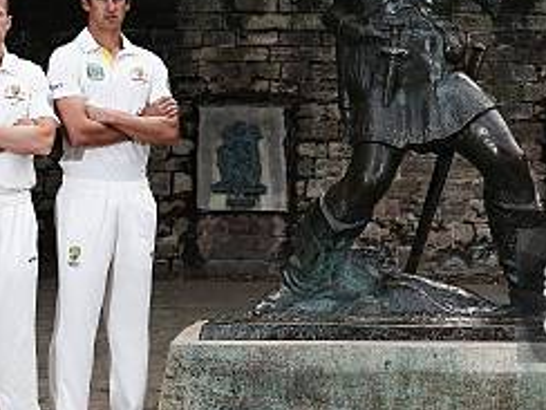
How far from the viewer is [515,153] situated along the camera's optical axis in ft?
16.4

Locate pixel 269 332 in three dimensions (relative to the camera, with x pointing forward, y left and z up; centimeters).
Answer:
(494, 1, -45)

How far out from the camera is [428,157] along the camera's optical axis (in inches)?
447

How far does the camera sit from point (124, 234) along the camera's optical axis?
4.98 m

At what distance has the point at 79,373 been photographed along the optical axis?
494cm

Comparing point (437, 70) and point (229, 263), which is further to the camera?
point (229, 263)

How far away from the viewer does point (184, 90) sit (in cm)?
1171

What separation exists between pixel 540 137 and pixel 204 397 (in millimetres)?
7114

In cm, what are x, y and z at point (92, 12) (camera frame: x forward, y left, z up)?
(504, 64, 69)

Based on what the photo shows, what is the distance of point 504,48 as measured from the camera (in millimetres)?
11432

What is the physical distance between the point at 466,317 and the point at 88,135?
4.84ft

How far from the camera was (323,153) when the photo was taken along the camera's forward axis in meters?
11.6

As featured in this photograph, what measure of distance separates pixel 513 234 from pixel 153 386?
241 cm

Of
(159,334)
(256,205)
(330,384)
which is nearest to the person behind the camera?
(330,384)

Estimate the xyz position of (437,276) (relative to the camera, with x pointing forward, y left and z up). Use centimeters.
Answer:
(1155, -136, -60)

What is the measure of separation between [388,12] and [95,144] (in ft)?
3.73

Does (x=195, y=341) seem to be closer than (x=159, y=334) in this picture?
Yes

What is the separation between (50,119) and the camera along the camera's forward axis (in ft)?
15.7

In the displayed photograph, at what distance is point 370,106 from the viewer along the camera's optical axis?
16.5 ft

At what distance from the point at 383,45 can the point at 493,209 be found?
721mm

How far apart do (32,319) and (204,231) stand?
22.4 feet

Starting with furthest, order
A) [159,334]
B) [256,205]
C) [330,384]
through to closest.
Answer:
[256,205] → [159,334] → [330,384]
